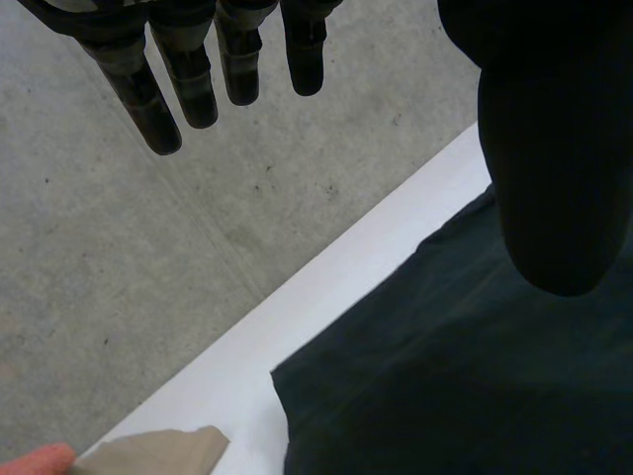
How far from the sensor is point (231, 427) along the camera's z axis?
33.4 centimetres

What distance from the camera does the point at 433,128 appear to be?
801 mm

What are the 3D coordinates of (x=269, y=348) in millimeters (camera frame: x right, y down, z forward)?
(-54, 121, 435)

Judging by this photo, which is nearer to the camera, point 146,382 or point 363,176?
point 146,382

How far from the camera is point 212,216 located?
0.60 meters

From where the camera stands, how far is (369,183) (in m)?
0.73

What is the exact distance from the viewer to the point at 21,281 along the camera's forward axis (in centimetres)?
49.2

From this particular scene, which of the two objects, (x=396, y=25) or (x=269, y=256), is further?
(x=396, y=25)

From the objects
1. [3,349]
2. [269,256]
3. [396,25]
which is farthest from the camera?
[396,25]

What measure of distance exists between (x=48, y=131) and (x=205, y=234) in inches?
9.60

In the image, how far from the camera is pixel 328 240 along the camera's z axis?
26.93 inches

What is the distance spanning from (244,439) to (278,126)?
49.4 cm

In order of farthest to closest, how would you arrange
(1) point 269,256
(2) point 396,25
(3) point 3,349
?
(2) point 396,25, (1) point 269,256, (3) point 3,349

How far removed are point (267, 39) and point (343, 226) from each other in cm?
34.3

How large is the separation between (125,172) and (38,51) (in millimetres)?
186

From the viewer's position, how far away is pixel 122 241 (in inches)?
21.41

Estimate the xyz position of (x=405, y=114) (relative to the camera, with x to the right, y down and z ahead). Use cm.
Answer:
(17.4, -25.2, 77.0)

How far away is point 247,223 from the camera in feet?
2.05

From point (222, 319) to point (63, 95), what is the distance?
38.1 cm

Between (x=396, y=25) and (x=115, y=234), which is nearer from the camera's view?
(x=115, y=234)

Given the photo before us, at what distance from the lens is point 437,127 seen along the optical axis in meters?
0.81

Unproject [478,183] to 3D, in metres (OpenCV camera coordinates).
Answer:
(0.205, -0.073, 0.494)

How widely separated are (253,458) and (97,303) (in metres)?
0.36
